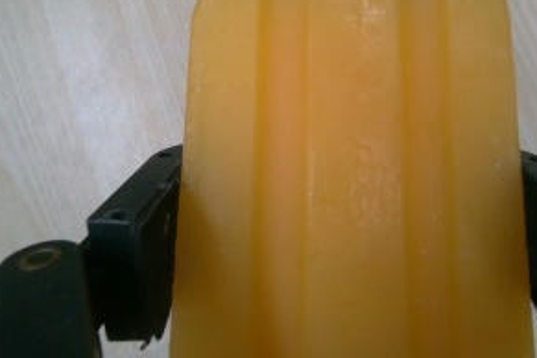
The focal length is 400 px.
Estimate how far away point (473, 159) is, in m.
0.077
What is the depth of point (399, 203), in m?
0.075
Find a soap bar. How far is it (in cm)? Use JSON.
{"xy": [355, 165], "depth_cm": 7.6}
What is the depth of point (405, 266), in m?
0.074
